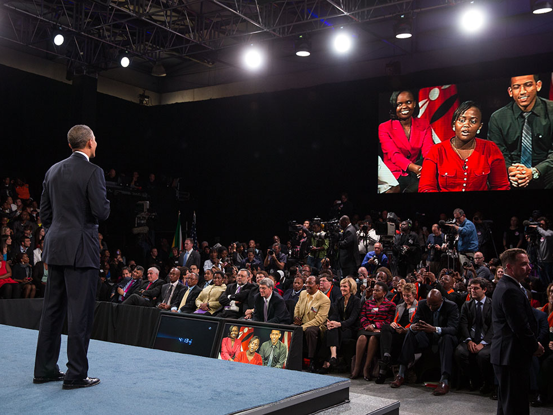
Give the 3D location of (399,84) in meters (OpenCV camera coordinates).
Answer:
(2.75, -2.75, 12.20)

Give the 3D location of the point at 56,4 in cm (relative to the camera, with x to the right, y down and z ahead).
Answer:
(-501, -462, 1241)

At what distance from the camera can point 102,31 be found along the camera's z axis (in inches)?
487

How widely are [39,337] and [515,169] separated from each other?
9.87 metres

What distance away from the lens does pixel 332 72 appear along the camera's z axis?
13827 millimetres

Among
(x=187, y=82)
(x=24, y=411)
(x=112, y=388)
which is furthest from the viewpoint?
(x=187, y=82)

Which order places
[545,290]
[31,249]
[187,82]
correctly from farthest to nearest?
[187,82]
[31,249]
[545,290]

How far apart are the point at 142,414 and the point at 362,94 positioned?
11395 millimetres

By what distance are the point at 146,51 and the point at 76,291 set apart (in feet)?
34.9

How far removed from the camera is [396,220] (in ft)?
31.3

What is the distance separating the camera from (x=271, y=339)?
4.95 m

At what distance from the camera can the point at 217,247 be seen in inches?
450

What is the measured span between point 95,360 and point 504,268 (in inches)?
104

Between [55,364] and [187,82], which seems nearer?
[55,364]

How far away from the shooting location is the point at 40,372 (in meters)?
2.58

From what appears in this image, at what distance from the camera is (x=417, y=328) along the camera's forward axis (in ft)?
18.6

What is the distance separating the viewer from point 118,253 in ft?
38.6

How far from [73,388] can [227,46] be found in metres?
9.95

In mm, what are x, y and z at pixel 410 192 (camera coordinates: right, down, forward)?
(2844, -313, 11654)

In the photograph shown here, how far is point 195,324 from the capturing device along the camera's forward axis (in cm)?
528

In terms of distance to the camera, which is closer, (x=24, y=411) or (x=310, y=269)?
(x=24, y=411)

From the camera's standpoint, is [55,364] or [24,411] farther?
[55,364]

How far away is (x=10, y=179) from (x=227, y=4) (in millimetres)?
6591
